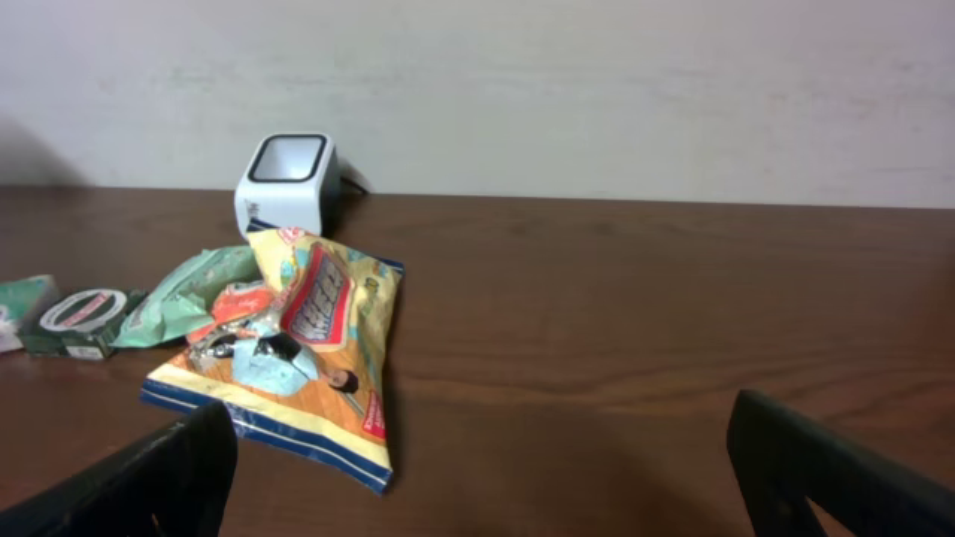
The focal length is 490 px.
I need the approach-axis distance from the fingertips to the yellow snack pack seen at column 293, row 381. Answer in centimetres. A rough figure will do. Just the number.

13

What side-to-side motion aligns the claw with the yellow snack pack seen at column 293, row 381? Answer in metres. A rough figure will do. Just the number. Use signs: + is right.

-0.09

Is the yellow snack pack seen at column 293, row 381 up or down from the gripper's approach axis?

down

